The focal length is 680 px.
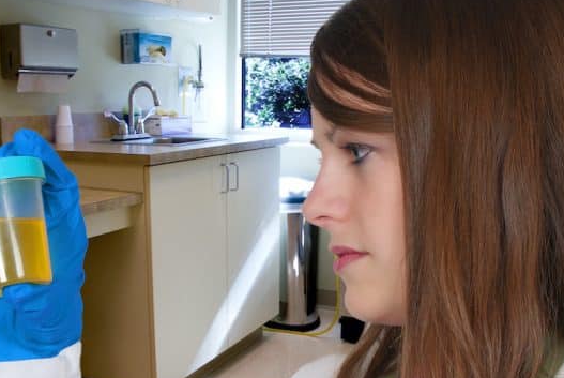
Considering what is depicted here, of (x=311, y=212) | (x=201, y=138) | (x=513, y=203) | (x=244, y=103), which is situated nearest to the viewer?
(x=513, y=203)

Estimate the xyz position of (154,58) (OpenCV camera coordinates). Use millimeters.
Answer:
(-593, -607, 3189)

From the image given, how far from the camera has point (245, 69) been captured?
406 centimetres

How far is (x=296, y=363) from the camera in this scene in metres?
3.04

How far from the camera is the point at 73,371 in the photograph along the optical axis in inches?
31.4

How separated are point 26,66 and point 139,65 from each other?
2.85ft

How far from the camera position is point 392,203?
69 cm

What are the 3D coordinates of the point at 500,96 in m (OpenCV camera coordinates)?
(0.20, -0.08, 0.62)

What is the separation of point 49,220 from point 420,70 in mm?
593

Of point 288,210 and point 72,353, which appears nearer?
point 72,353

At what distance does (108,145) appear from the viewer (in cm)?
264

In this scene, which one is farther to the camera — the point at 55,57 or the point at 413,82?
the point at 55,57

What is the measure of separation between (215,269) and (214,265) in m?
0.02

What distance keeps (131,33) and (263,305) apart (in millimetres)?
1397

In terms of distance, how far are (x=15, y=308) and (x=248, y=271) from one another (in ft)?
7.52

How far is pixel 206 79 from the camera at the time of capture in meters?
3.81

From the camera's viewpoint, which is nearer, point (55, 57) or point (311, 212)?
point (311, 212)

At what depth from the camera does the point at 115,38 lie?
3.07 m

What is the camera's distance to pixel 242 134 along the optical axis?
4057 mm

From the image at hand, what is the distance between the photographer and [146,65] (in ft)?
10.8

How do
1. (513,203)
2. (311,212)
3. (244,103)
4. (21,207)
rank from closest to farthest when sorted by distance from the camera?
(513,203), (311,212), (21,207), (244,103)

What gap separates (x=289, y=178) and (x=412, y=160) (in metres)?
3.05

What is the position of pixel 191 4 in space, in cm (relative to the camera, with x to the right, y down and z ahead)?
(-40, -81, 304)
